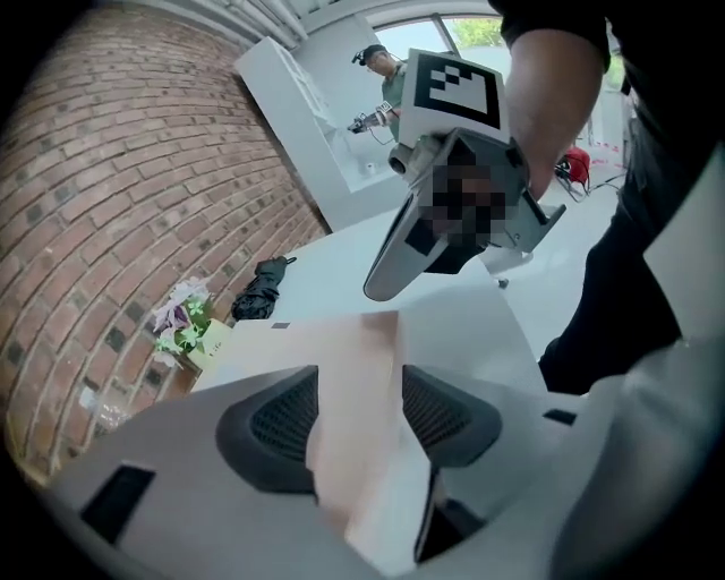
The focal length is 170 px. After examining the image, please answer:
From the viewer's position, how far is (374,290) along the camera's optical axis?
0.146 meters

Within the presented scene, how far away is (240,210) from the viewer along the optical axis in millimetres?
558

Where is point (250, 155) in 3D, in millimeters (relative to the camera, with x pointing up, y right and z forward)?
(640, -546, 635)

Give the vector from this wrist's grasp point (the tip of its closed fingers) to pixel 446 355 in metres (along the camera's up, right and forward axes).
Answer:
(-0.020, 0.081, 0.050)

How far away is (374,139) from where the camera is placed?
4.580ft

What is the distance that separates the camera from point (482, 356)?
0.142 metres

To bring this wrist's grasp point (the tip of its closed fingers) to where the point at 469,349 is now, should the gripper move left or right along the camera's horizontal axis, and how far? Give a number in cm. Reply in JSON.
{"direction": "right", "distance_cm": 10.3}

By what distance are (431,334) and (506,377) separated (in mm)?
91

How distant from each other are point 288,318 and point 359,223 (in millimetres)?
388

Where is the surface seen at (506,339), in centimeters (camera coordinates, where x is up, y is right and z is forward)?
(-5.6, 14.9, 14.0)

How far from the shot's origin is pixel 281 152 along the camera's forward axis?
87.9 cm

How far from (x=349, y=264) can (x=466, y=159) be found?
332 mm

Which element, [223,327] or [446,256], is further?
[223,327]

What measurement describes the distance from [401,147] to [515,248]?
0.398 feet

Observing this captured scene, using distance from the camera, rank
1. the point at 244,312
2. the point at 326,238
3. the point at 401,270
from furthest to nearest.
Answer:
the point at 326,238
the point at 244,312
the point at 401,270

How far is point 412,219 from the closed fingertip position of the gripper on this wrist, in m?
0.098

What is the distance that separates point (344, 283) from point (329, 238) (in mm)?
297

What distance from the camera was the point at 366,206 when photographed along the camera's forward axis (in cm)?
105.4

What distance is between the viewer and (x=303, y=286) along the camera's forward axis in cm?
40.4

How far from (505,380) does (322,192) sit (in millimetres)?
1172

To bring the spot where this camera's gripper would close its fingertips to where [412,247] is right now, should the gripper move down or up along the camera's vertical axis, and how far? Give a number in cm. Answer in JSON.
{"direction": "up", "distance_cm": 7.9}

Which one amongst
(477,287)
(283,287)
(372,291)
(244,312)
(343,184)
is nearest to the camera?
(372,291)

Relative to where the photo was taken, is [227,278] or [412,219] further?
[227,278]

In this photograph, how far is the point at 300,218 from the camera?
3.163ft

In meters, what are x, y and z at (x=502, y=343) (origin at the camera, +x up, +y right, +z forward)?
(-0.060, 0.142, 0.140)

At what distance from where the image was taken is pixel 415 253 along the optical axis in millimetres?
114
